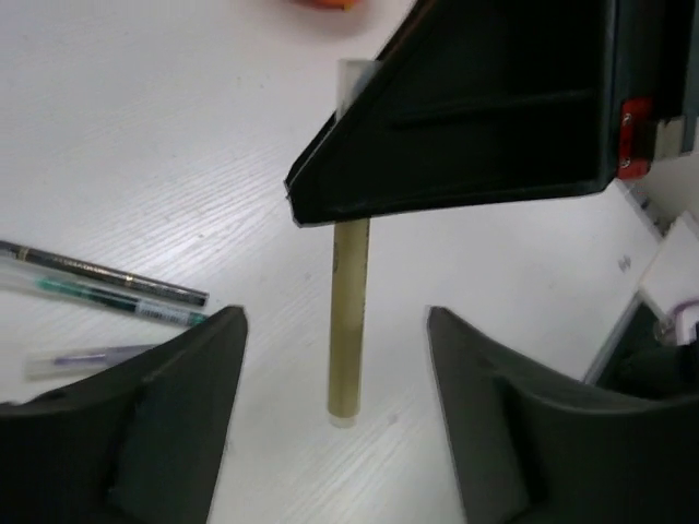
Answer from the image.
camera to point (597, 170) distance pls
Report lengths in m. 0.106
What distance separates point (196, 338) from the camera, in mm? 111
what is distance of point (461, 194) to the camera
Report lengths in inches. 4.6
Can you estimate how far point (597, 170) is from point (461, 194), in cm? 3.4
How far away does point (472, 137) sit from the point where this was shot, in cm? 11.1
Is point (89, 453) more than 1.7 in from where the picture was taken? Yes.
